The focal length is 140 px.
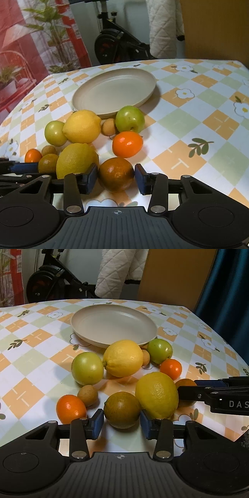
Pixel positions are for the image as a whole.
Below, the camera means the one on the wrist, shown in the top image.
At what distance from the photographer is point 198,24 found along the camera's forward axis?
0.426m

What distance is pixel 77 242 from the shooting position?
32 mm

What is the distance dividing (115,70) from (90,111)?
209 mm

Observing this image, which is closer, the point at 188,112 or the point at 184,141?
the point at 184,141

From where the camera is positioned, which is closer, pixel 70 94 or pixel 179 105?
pixel 179 105

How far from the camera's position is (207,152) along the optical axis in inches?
7.10

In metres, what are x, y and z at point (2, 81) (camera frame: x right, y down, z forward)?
(-0.836, -0.323, 0.684)

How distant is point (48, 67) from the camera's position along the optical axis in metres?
0.934

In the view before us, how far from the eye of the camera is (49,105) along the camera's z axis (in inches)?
15.48

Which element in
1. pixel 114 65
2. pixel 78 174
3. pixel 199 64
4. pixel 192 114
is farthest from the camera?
pixel 114 65

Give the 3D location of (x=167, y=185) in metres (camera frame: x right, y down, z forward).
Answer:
(0.028, 0.038, 0.081)

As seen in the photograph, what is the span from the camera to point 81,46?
3.489ft

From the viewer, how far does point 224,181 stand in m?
0.143

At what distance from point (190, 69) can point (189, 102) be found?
0.170 meters

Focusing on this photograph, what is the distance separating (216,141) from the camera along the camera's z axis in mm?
188

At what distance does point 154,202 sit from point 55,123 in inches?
9.06

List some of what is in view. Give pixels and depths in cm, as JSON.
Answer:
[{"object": "dark orange", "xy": [115, 174], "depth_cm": 14.0}, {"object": "big lemon", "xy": [76, 160], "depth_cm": 16.3}, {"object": "empty beige plate", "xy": [115, 90], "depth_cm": 34.9}]

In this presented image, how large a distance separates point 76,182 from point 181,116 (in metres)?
0.216
